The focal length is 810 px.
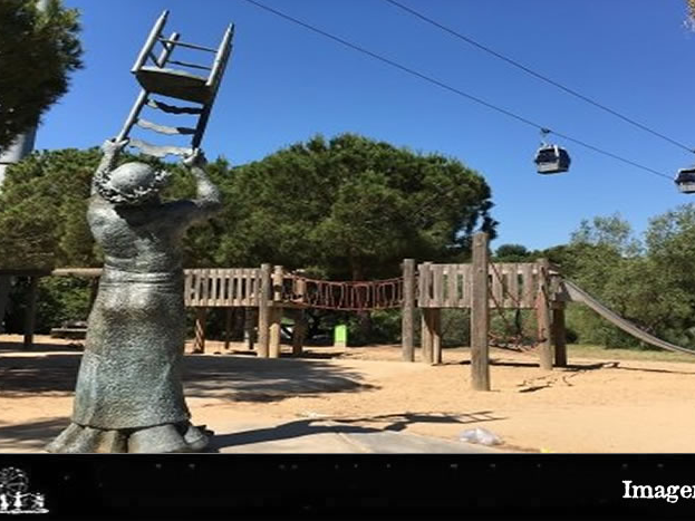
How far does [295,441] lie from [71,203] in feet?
72.6

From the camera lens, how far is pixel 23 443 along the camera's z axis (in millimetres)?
5763

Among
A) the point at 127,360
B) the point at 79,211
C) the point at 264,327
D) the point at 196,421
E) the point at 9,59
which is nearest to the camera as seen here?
the point at 127,360

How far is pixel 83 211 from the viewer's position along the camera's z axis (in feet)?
84.1

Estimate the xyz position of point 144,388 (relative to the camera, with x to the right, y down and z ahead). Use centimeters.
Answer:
(-124, 78, 501)

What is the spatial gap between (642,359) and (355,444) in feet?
43.6

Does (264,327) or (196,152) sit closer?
(196,152)

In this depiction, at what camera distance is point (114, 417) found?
4.96 m

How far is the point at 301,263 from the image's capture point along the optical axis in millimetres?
24576

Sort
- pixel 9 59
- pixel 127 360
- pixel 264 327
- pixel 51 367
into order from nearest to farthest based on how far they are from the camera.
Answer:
1. pixel 127 360
2. pixel 9 59
3. pixel 51 367
4. pixel 264 327

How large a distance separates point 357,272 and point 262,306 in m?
6.81

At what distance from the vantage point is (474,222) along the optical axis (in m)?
26.7

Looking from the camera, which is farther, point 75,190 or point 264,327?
point 75,190

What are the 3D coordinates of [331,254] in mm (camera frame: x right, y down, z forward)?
(-448, -161, 23701)

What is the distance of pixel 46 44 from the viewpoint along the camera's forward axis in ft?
37.9

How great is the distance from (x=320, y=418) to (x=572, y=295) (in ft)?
26.5

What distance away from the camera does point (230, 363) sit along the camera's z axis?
50.9ft

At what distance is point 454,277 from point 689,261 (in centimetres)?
1144

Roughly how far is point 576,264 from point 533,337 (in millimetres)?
9485

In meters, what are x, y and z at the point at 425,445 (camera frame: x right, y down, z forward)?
(0.53, 1.26, 5.53)

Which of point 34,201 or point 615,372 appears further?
point 34,201

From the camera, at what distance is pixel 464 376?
43.1ft

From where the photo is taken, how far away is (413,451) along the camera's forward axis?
17.1 ft
